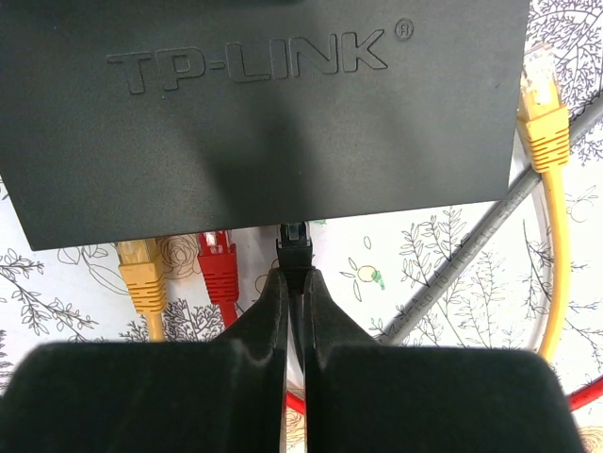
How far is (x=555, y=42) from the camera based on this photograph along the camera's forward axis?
0.424 feet

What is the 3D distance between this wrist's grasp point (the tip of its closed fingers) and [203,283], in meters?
0.041

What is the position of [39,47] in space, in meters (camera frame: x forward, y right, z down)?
(0.096, -0.069, -0.048)

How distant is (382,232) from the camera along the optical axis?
15.3cm

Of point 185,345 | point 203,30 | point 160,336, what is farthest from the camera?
point 160,336

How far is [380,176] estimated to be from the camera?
0.380 ft

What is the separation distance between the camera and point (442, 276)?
16.2cm

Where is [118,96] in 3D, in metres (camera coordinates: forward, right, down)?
(0.102, -0.051, -0.037)

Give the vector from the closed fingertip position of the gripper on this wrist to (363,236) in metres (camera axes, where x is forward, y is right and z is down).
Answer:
(0.004, 0.027, -0.017)

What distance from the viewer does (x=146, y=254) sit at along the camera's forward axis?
0.133m

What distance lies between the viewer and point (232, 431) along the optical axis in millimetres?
35

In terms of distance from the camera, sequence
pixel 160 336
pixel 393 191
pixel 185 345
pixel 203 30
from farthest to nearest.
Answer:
pixel 160 336, pixel 393 191, pixel 203 30, pixel 185 345

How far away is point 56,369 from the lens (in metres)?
0.033

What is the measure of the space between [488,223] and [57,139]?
0.158 metres

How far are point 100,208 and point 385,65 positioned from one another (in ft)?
0.312

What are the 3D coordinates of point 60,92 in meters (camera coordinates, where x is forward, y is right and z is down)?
(0.100, -0.066, -0.038)

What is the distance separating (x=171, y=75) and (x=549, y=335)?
188 millimetres

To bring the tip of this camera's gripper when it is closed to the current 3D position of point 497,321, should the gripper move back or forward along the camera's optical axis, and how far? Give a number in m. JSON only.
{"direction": "forward", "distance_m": 0.024}

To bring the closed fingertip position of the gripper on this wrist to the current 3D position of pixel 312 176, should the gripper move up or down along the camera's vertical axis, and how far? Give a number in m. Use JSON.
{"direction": "up", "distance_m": 0.036}

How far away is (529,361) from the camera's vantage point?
34 mm

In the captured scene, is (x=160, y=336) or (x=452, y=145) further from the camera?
(x=160, y=336)

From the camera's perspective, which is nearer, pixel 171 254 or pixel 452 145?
pixel 452 145

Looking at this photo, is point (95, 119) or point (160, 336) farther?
point (160, 336)

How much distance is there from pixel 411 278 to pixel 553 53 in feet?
0.325

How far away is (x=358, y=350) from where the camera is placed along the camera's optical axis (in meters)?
0.034

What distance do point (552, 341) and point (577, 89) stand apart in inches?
4.31

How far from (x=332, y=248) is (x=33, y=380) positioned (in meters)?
0.127
